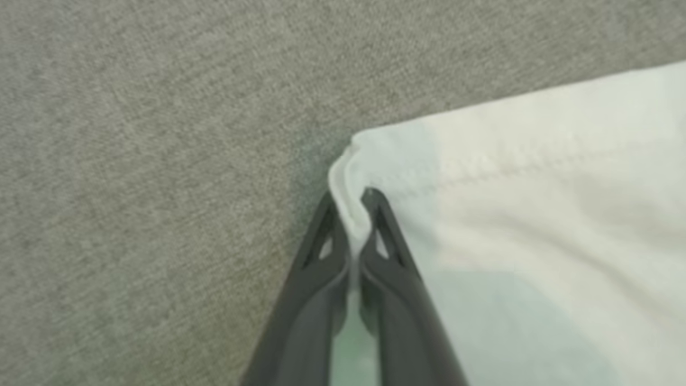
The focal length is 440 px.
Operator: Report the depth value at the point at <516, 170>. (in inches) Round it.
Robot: Its depth is about 4in.
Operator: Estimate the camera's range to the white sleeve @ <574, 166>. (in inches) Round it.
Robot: 4in, roughly.
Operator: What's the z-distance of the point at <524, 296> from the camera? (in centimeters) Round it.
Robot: The depth is 10cm.
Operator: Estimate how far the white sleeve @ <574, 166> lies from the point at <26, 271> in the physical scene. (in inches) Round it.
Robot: Estimated: 5in.
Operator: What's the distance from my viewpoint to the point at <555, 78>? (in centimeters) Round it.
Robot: It's 10cm away.
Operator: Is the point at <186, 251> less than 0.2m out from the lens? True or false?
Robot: true
